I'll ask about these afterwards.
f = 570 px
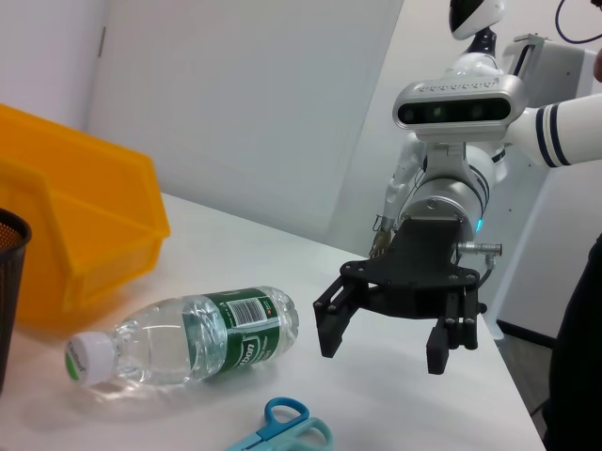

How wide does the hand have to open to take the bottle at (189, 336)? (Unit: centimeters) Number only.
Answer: 5.8
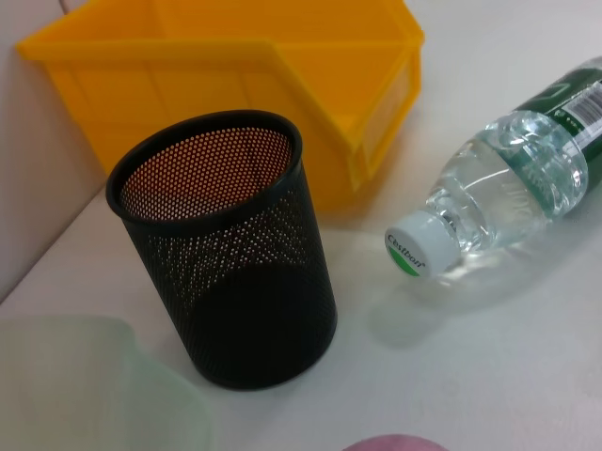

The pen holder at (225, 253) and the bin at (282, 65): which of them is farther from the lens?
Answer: bin
